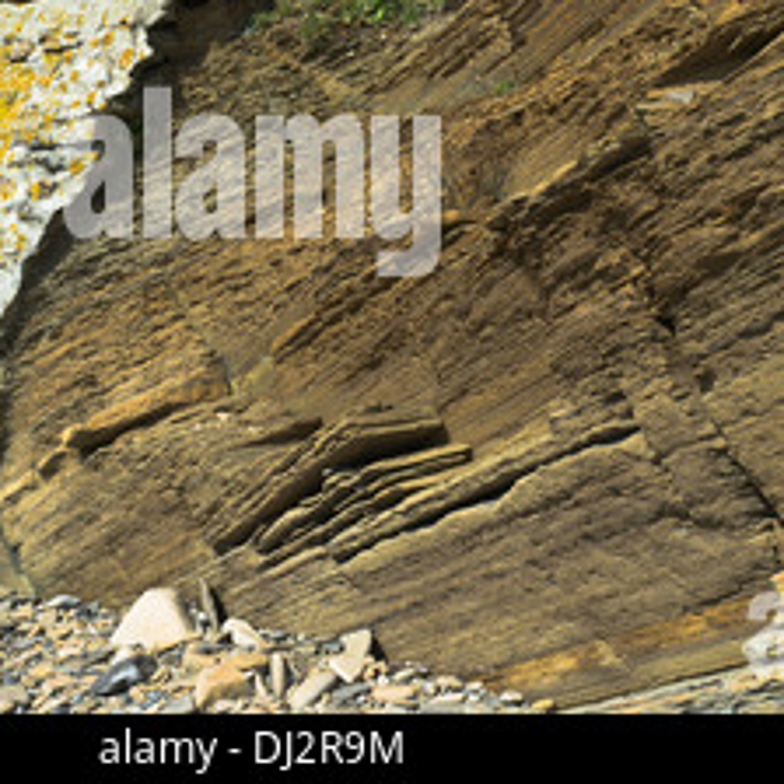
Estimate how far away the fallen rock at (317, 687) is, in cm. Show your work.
Edges: (290, 710), (337, 669)
True size: about 23.0 cm
Size in the image = sqrt((337 - 290)^2 + (710 - 669)^2) = 62 px
Focal length: about 1330 px
Distance from the camera = focal length * true size / size in the image = 1330 * 23.0 / 62 = 493.4 cm
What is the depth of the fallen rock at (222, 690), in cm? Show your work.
Edges: (193, 687), (253, 687)
True size: about 22.5 cm
Size in the image = 253 - 193 = 60 px
Distance from the camera = focal length * true size / size in the image = 1330 * 22.5 / 60 = 498.8 cm
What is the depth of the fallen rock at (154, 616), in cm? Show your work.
Edges: (113, 633), (197, 633)
True size: about 36.0 cm
Size in the image = 197 - 113 = 84 px
Distance from the camera = focal length * true size / size in the image = 1330 * 36.0 / 84 = 570.0 cm
